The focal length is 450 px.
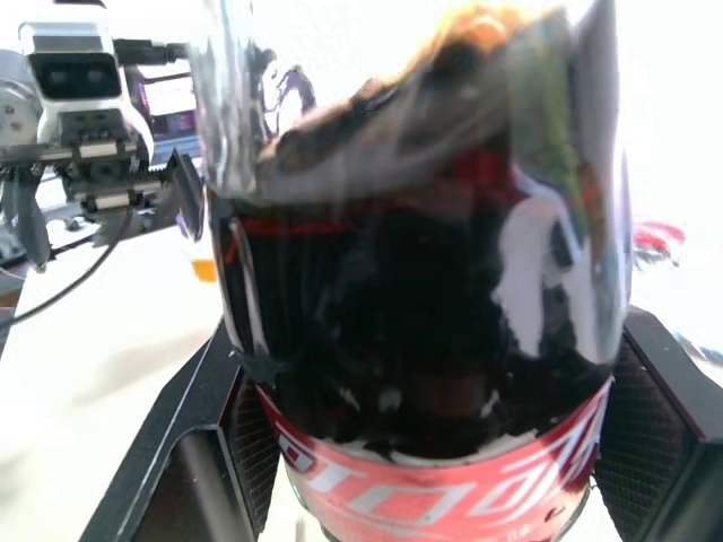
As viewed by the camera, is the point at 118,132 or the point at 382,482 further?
the point at 118,132

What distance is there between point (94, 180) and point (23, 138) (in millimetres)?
76

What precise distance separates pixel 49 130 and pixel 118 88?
1.62 inches

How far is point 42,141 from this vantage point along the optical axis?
22.9cm

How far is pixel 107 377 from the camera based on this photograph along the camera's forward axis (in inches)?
16.20

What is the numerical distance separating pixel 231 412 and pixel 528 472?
40 mm

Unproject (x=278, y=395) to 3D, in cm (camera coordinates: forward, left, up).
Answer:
(6.0, 1.1, -1.7)

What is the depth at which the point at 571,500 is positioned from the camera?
0.218ft

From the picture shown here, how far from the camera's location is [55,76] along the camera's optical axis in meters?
0.222

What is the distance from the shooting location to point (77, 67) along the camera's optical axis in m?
0.224

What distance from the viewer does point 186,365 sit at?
66 millimetres

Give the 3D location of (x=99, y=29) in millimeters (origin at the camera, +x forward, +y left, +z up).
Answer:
(227, 133, 124)

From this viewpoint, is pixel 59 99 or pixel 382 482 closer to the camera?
pixel 382 482

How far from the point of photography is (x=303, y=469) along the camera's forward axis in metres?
0.062

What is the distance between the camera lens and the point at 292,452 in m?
0.063

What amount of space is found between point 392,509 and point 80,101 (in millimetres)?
257

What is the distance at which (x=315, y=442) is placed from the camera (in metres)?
0.059

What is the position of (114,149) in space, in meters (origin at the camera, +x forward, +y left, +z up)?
(0.232, 0.127, 0.063)

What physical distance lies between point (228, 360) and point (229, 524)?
2.3cm

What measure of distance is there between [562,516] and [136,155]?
25.3 centimetres

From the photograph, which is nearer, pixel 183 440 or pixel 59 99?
pixel 183 440
